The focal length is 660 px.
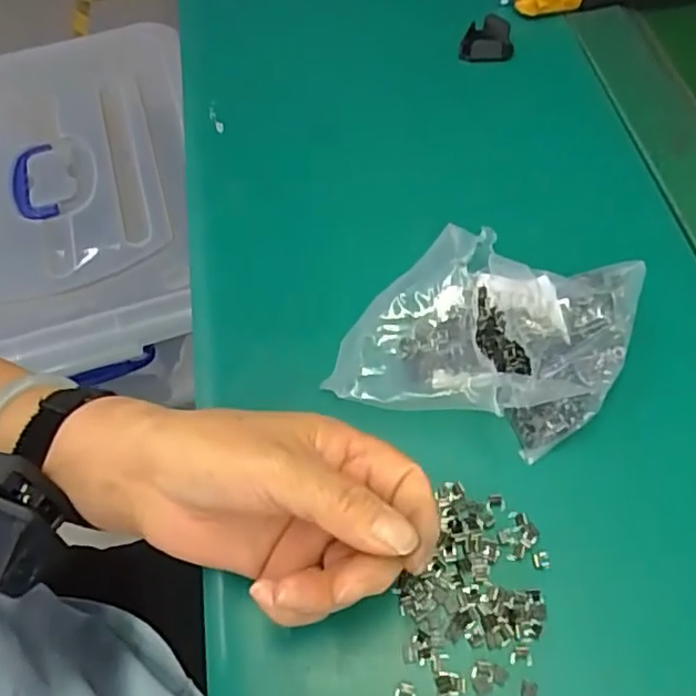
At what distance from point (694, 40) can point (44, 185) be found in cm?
83.4

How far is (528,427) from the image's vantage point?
1.090 ft

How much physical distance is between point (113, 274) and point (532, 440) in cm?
68.8

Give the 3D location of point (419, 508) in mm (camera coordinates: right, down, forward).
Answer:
(28, 63, 259)

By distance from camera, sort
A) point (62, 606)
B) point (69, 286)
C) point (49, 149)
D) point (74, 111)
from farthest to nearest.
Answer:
point (74, 111)
point (49, 149)
point (69, 286)
point (62, 606)

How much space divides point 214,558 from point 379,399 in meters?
0.111

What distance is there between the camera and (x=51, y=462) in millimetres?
277

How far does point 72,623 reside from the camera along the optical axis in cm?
41.5

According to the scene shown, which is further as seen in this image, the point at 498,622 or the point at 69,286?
the point at 69,286

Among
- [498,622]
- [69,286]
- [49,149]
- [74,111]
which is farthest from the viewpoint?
[74,111]

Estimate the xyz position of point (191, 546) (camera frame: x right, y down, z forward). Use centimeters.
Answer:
(-6.5, 8.2, 27.1)

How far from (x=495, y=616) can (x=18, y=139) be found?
3.557 ft

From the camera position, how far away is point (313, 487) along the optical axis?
246 millimetres

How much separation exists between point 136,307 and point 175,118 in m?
0.453

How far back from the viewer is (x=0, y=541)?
0.250 meters

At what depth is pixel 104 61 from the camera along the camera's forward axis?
3.621 ft

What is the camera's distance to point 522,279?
36.2 cm

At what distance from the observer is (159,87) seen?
1093 millimetres

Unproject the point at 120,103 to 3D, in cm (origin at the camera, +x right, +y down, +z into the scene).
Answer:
(-36.9, -39.6, 106.7)

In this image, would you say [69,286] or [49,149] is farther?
[49,149]

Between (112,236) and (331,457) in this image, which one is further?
(112,236)

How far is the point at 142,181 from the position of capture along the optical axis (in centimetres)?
91.2

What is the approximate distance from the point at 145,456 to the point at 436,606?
145mm
